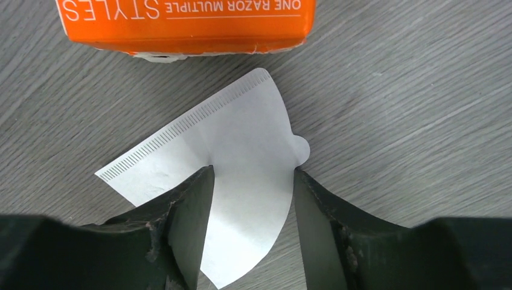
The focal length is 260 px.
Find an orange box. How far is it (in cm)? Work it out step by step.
Position in the image: (153, 29)
Edge pixels: (64, 30), (310, 30)
Apparent size = 310 - 64 = 246 px
Actual size ≈ 9.9 cm
Distance from the camera = focal length × actual size / apparent size = 260 × 9.9 / 246 = 10.5 cm
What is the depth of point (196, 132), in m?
0.145
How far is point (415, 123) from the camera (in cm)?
13.6
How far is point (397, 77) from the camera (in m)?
0.128
